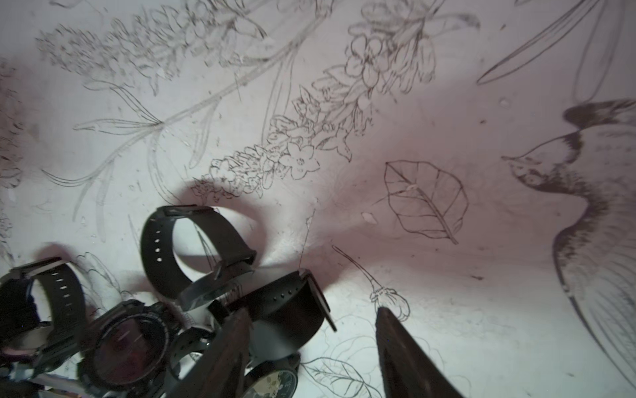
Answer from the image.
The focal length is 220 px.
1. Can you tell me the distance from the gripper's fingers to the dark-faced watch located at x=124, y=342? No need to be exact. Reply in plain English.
Distance from the claw tips to the dark-faced watch located at x=124, y=342 is estimated at 0.14m.
